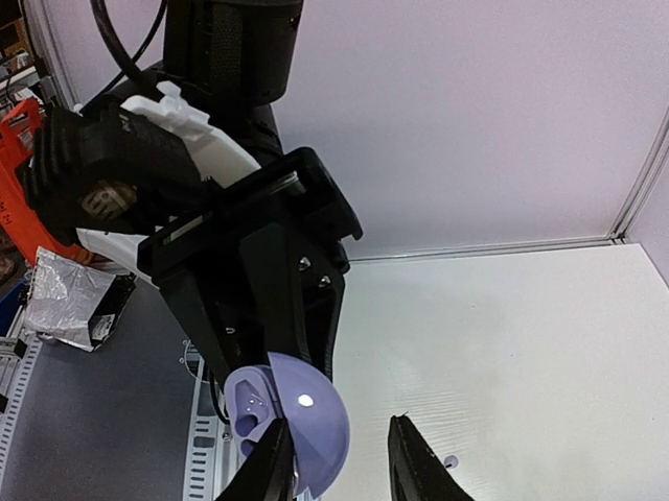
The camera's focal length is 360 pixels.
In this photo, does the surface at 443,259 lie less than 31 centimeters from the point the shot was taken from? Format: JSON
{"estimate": false}
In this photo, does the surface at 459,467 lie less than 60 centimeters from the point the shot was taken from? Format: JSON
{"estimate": true}
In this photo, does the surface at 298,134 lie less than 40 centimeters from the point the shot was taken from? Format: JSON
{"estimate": false}
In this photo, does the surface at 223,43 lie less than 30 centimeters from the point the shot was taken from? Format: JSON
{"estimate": true}
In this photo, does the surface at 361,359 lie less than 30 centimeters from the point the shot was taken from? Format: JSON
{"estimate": false}
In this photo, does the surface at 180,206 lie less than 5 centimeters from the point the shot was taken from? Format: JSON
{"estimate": false}
